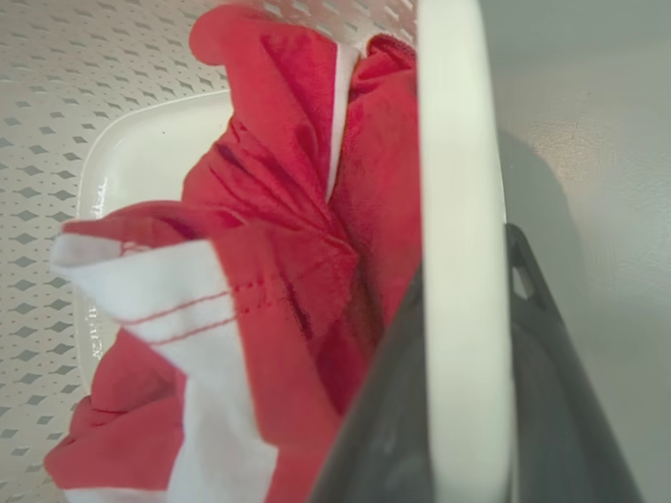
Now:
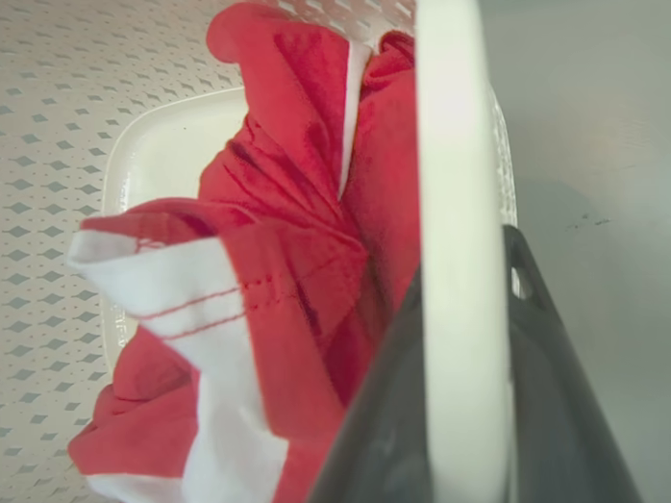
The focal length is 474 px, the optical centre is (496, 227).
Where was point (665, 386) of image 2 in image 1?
out of view
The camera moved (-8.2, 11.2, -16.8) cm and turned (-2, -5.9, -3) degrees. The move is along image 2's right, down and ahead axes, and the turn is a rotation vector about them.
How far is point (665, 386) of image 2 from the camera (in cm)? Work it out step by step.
Match in image 1: out of view, so can't triangulate
Depth by eye: about 31.2 cm
